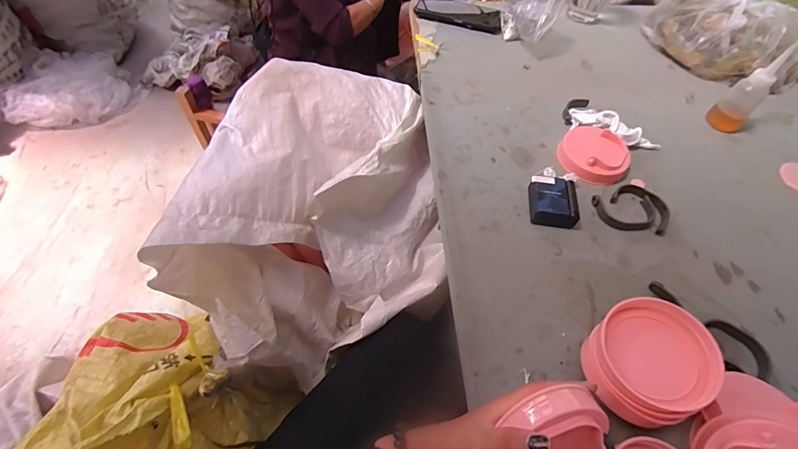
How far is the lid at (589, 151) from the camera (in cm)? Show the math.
Edges: (556, 155), (630, 155)
Physical span ≈ 10.6 cm
Apparent span = 630 − 556 = 74 px
Focal length ≈ 390 px
Distance = focal length × physical span / apparent span = 390 × 10.6 / 74 = 55.9 cm
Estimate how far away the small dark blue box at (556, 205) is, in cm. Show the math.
Edges: (554, 177), (554, 227)
Physical span ≈ 6.5 cm
Apparent span = 227 − 177 = 50 px
Distance = focal length × physical span / apparent span = 390 × 6.5 / 50 = 50.7 cm
